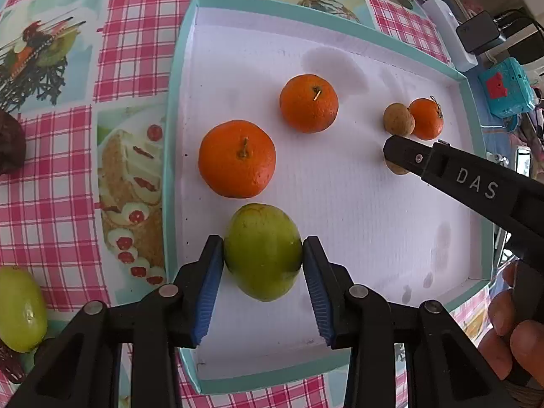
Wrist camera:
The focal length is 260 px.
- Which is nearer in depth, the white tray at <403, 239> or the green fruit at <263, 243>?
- It looks like the green fruit is nearer.
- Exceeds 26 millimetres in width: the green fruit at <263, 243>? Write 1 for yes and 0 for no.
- 1
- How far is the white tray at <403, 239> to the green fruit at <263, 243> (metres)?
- My estimate is 0.134 metres.
